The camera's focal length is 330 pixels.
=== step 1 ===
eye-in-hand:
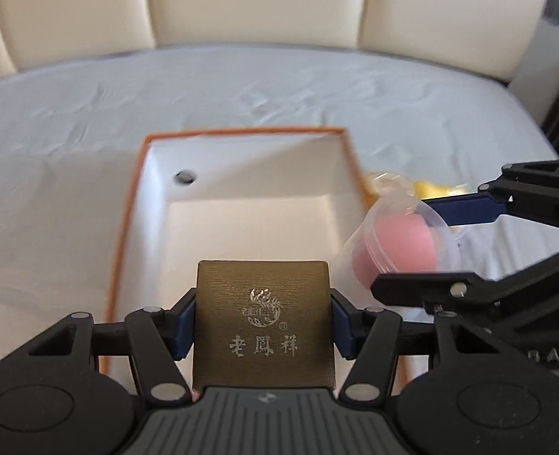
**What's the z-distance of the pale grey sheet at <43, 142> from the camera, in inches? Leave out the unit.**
18.9

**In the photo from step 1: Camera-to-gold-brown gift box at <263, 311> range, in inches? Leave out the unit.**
5.0

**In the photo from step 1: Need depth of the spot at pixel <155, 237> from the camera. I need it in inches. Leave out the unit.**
14.0

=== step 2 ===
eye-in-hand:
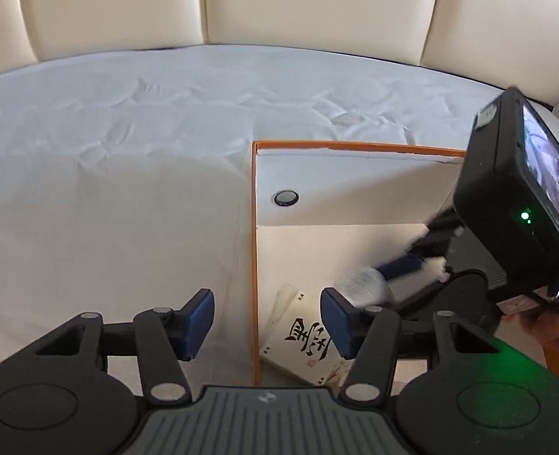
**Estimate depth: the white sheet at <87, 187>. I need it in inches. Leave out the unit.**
14.7

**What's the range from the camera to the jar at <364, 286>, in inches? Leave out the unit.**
10.4

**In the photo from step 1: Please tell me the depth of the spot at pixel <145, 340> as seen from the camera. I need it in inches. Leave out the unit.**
3.2

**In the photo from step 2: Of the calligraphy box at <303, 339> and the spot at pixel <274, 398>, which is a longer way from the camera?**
calligraphy box at <303, 339>

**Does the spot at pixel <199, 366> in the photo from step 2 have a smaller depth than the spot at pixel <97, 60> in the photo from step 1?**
Yes

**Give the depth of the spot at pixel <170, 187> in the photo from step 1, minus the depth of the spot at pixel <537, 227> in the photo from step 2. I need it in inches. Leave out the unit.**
11.1

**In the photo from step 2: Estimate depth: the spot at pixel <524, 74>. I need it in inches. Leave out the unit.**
22.3

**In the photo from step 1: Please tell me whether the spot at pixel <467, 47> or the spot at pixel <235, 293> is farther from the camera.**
spot at pixel <467, 47>

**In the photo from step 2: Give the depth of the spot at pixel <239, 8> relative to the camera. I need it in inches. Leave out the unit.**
21.3

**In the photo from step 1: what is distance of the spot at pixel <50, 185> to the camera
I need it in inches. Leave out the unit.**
16.6

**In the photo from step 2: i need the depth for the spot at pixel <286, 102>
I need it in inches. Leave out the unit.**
19.4

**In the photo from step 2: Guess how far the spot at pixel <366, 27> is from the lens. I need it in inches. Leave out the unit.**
21.9

